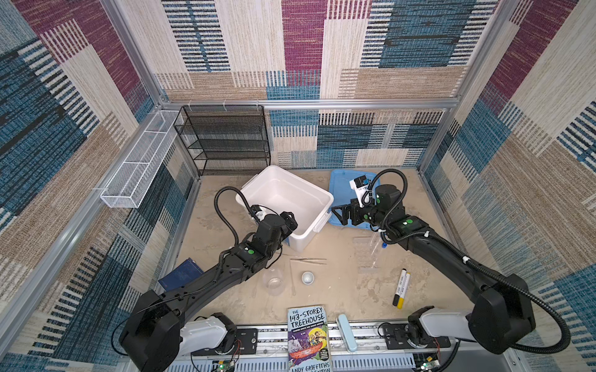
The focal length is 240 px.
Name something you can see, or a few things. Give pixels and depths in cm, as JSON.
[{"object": "clear test tube rack", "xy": [368, 259], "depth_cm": 90.9}, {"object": "black mesh shelf rack", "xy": [212, 134], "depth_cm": 110.6}, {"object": "treehouse paperback book", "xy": [306, 321], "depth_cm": 75.8}, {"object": "metal tweezers", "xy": [310, 260], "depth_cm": 91.8}]
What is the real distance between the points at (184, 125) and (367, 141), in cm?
83.1
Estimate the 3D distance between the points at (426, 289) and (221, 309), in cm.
72.8
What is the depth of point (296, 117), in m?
1.05
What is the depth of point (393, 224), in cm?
61.2
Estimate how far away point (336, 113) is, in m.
1.04
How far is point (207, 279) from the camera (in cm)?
49.3
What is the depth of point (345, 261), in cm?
90.9
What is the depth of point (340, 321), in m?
0.74
